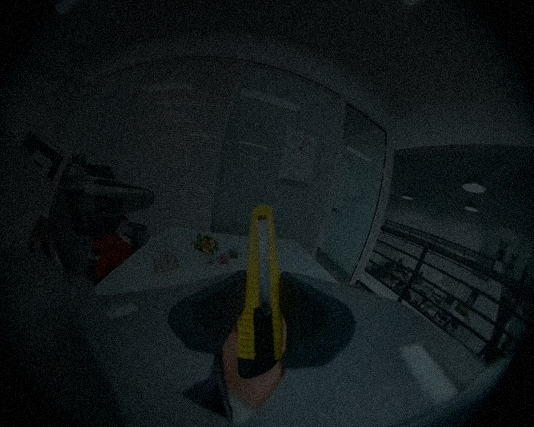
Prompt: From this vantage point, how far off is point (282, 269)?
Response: 60.7 cm

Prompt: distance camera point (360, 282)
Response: 155.2 cm

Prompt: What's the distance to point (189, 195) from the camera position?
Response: 97.1 cm

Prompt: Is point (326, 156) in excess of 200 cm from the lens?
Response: no

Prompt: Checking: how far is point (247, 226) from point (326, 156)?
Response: 99.5 cm

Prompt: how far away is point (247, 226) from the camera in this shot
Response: 112.7 cm

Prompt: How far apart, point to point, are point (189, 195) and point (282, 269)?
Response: 92.5 cm

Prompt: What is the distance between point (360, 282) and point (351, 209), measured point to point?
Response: 114.6 cm

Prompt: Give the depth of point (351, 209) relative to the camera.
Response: 145.0 cm

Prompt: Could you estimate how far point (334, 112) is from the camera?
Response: 101.9 cm

